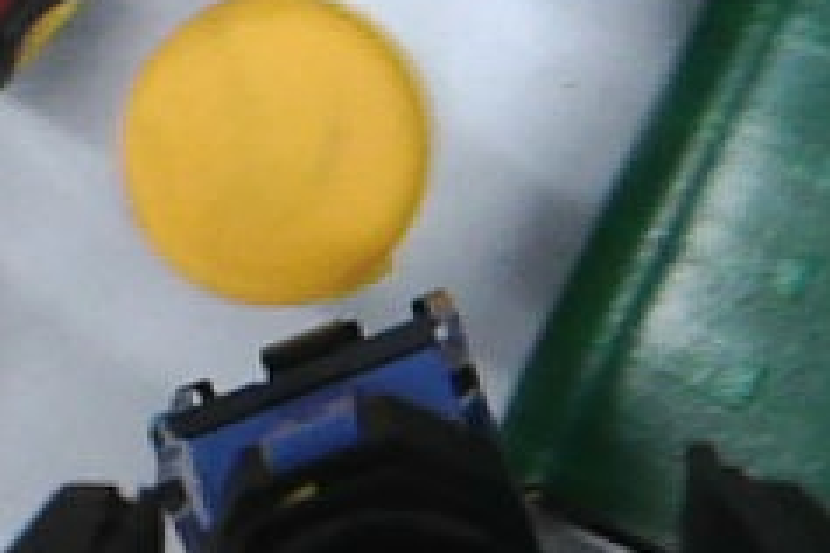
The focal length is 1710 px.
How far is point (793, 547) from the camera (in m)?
0.111
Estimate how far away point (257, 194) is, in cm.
20.8
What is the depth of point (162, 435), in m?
0.160
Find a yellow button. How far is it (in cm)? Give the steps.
Position in the image: (278, 127)
Edge pixels: (124, 148), (425, 148)
Span in the image = 425 - 124 = 301 px
True span ≈ 3.7 cm
Distance = focal length × true span / span in the image = 1710 × 3.7 / 301 = 21.0 cm
